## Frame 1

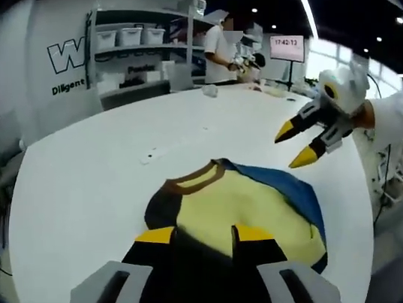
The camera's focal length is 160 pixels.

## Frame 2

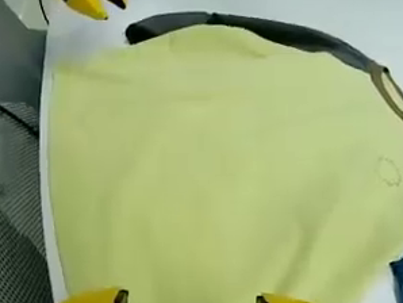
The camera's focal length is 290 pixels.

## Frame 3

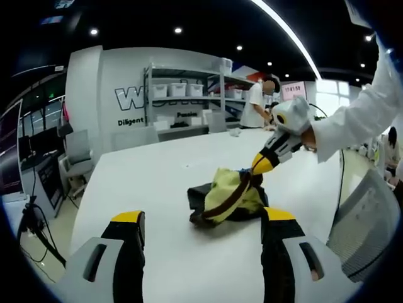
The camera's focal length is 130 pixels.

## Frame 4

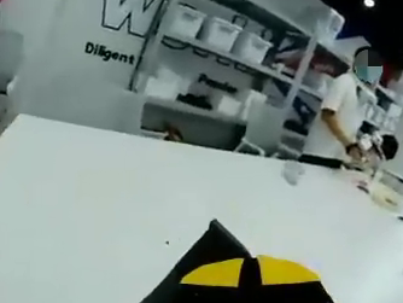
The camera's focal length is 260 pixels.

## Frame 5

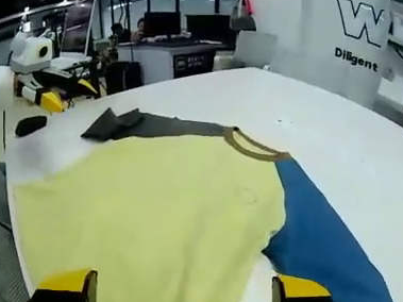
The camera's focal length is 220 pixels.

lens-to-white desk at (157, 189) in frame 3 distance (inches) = 16
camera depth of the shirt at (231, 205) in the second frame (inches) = 8
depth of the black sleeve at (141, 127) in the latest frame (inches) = 19
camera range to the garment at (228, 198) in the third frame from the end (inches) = 10
